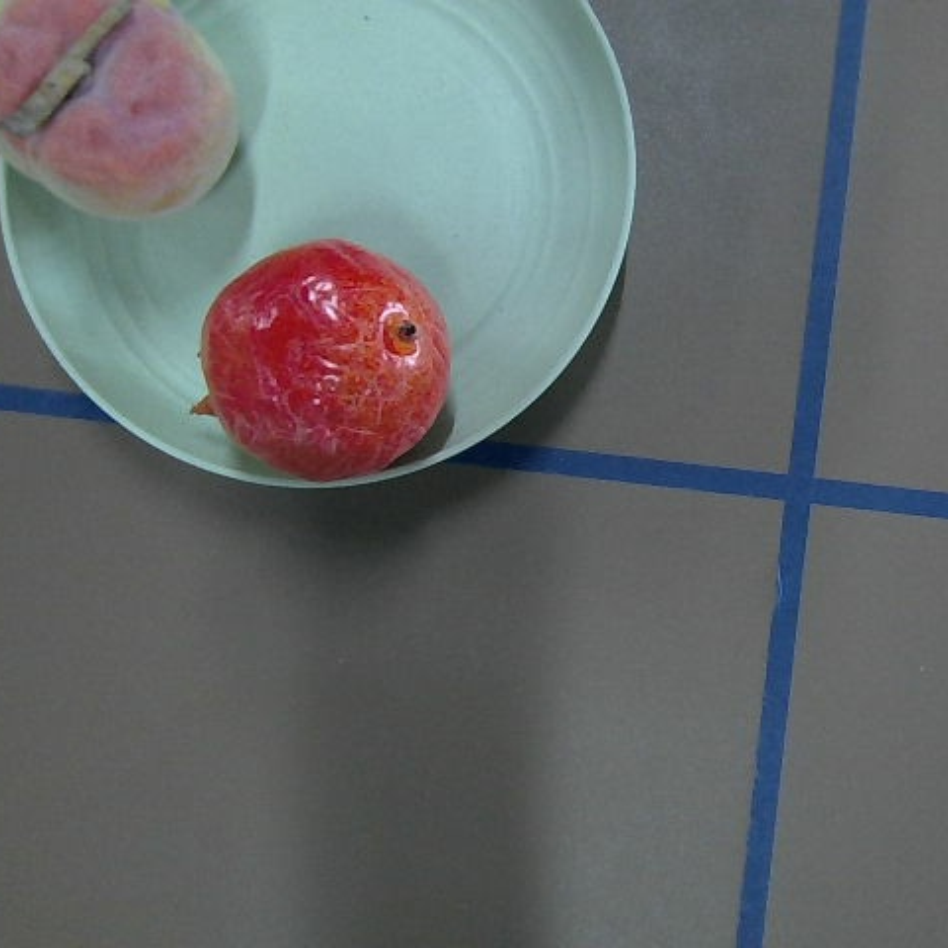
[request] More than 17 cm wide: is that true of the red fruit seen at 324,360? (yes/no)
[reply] no
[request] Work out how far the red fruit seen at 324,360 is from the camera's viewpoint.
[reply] approx. 28.1 cm
